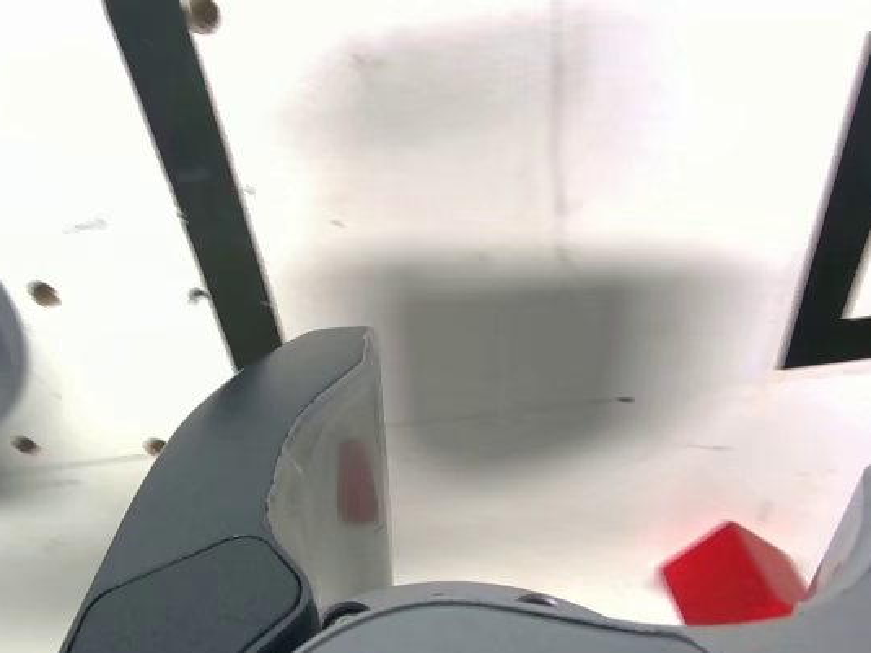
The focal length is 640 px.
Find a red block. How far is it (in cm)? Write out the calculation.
Location: (731, 574)
Edges: (681, 615), (783, 552)
Apparent span = √((783 - 681)² + (615 - 552)²) = 120 px
True span ≈ 5.3 cm
Distance = focal length × true span / apparent span = 640 × 5.3 / 120 = 28.3 cm
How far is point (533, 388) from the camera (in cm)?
22.8
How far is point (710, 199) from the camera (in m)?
0.187
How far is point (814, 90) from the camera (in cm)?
16.9
